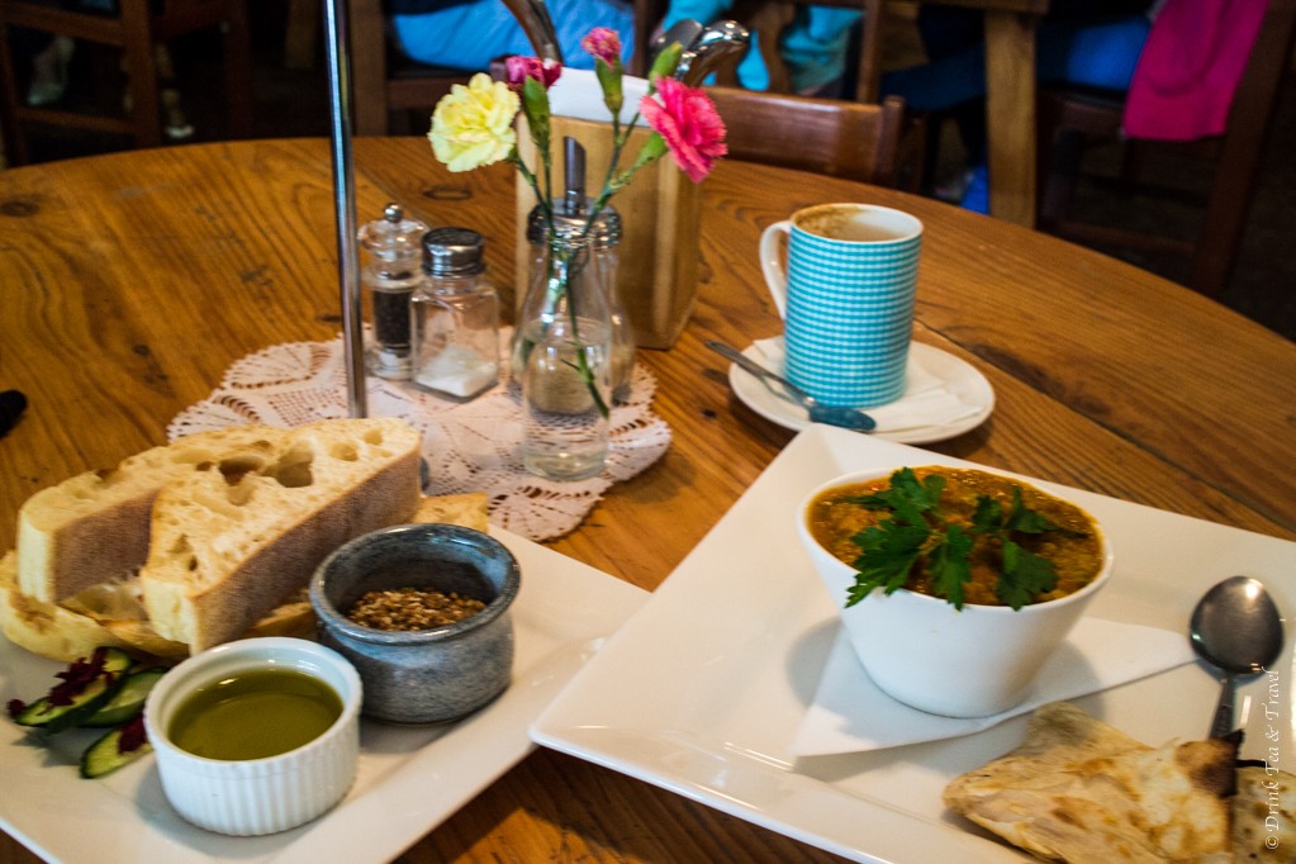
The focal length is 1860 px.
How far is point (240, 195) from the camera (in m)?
1.32
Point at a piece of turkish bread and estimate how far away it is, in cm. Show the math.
Location: (270, 522)
Edges: (146, 606), (414, 431)
Apparent span = sqrt((414 - 146)^2 + (606 - 431)^2) = 320 px
Actual span ≈ 14.4 cm
Distance = focal length * actual span / apparent span = 1860 * 14.4 / 320 = 83.7 cm
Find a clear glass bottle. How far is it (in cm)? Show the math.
Location: (565, 364)
Edges: (563, 478), (568, 237)
Apparent span = sqrt((568 - 563)^2 + (478 - 237)^2) = 241 px
Actual span ≈ 13.0 cm
Distance = focal length * actual span / apparent span = 1860 * 13.0 / 241 = 100.3 cm
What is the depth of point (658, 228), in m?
1.11
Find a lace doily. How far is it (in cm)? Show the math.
Location: (444, 426)
Edges: (218, 388), (637, 473)
Apparent span = sqrt((637 - 218)^2 + (473 - 388)^2) = 428 px
Actual span ≈ 23.8 cm
Distance = focal length * actual span / apparent span = 1860 * 23.8 / 428 = 103.4 cm
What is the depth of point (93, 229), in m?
1.25
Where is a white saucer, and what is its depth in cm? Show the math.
Location: (919, 352)
Edges: (735, 392), (992, 397)
Apparent span = sqrt((992 - 735)^2 + (397 - 392)^2) = 257 px
Actual span ≈ 14.9 cm
Distance = focal length * actual span / apparent span = 1860 * 14.9 / 257 = 107.8 cm
